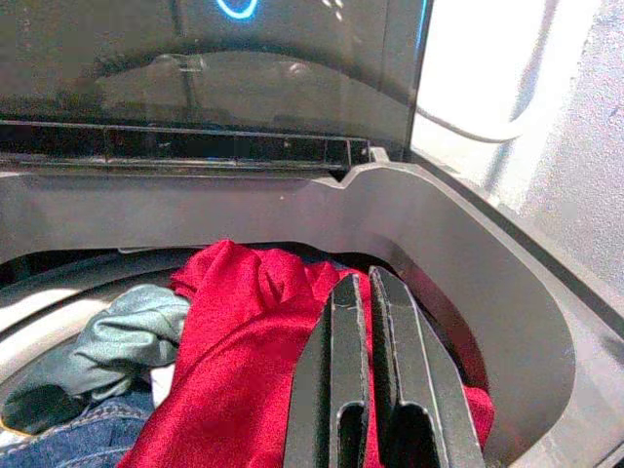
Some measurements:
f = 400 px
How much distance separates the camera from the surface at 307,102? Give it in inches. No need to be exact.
Approx. 14 in.
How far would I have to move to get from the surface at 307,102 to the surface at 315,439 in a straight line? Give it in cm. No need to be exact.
Approx. 33 cm.
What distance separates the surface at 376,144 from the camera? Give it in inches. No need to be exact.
Approx. 15 in.
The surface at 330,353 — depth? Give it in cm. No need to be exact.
Approx. 8 cm.
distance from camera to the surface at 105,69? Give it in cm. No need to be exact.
Approx. 30 cm.
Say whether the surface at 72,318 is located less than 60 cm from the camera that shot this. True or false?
True.
